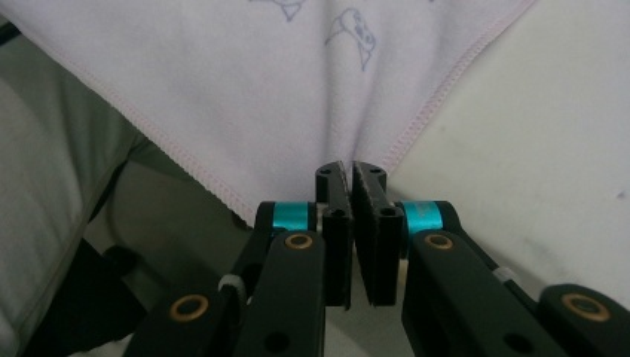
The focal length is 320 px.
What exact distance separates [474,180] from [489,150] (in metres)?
0.014

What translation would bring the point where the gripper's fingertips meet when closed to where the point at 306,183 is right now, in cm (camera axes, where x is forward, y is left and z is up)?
(1.0, 1.2, 0.4)

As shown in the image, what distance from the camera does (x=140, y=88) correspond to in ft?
0.465

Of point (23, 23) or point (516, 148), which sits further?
point (23, 23)

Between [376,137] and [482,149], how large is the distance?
0.146 feet

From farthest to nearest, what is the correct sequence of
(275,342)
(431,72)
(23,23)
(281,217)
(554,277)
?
(23,23) > (431,72) > (554,277) > (281,217) > (275,342)

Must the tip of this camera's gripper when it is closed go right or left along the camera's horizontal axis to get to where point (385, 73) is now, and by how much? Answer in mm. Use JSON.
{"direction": "right", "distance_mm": 20}

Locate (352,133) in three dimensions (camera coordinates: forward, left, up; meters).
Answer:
(0.119, -0.014, 0.017)

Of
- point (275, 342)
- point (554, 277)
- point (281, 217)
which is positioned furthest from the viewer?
point (554, 277)

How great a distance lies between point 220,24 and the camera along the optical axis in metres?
0.157

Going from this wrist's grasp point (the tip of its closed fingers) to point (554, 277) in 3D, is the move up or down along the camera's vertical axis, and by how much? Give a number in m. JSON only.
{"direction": "down", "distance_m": 0.026}

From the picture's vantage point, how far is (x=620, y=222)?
4.26 inches

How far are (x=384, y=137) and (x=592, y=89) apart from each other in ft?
0.305

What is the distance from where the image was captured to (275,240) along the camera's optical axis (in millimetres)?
71

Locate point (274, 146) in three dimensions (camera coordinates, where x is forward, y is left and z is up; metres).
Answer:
(0.126, 0.016, 0.012)

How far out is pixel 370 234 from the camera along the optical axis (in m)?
0.081

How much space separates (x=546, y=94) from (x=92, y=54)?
0.680ft

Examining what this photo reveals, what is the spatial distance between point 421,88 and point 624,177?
7.8 centimetres

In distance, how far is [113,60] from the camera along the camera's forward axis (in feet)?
0.502

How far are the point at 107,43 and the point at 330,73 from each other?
0.115 metres

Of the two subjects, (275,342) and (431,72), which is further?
(431,72)

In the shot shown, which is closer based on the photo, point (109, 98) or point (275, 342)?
point (275, 342)

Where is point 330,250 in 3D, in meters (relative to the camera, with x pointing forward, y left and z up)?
(0.080, -0.004, -0.018)

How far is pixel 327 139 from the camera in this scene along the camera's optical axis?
0.123m

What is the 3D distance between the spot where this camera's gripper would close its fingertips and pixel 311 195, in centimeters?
1.4

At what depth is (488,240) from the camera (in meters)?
0.118

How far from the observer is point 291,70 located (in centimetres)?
14.1
